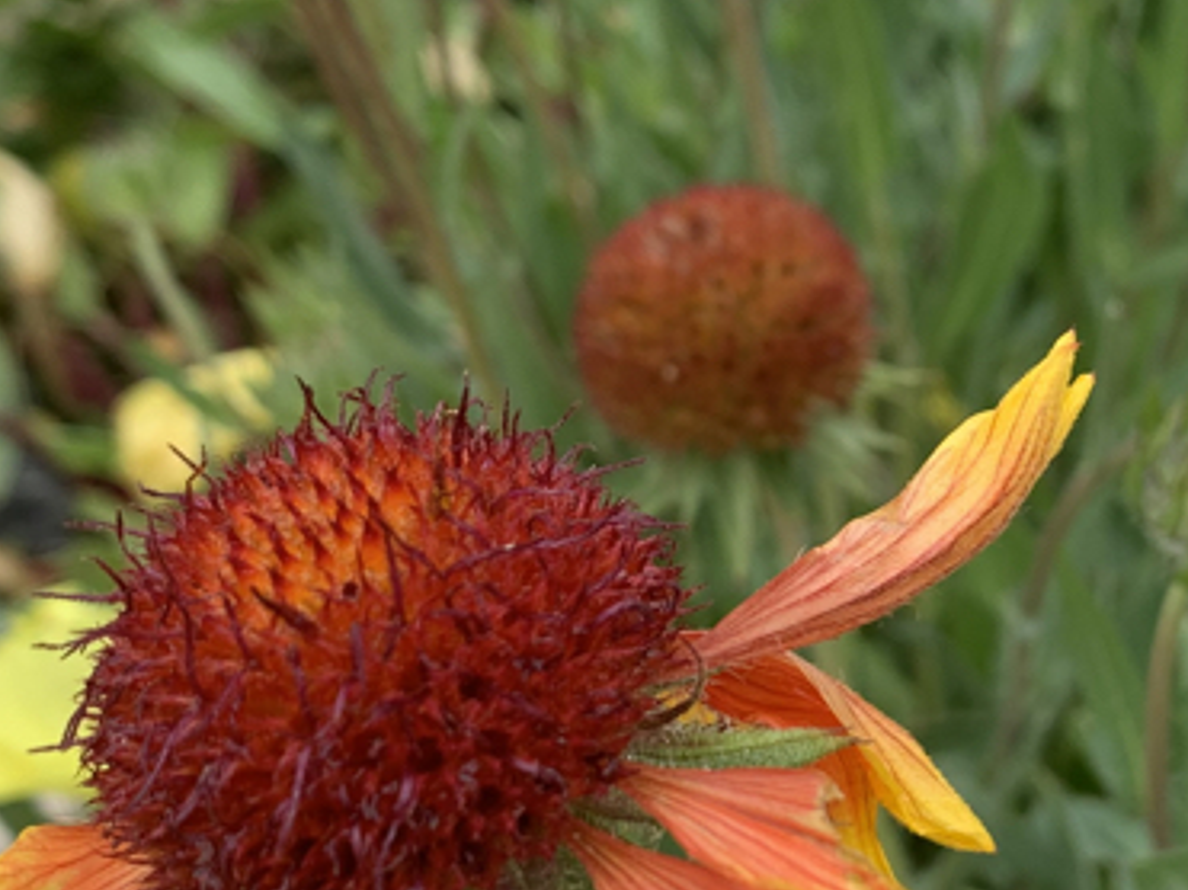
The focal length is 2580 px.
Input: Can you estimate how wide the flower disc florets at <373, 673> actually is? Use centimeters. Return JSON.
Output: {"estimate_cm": 3.0}
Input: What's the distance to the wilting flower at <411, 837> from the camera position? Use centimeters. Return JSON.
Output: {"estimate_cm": 12.2}
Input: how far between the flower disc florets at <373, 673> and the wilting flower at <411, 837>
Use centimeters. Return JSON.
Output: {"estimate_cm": 0.8}
